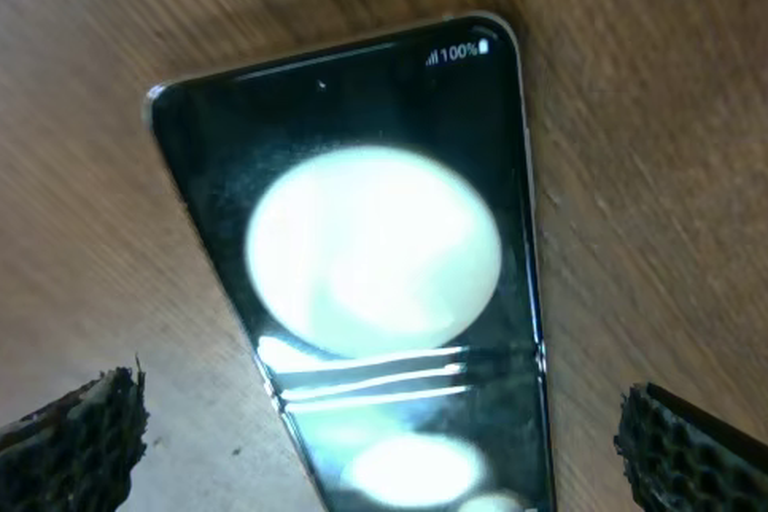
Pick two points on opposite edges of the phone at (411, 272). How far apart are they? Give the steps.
Actual span ≈ 7.2 cm
Edges: (227, 293), (535, 259)
Span in pixels = √((535 − 227)² + (293 − 259)²) = 310 px
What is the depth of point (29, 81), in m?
0.105
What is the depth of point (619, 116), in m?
0.107
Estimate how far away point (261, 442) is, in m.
0.156
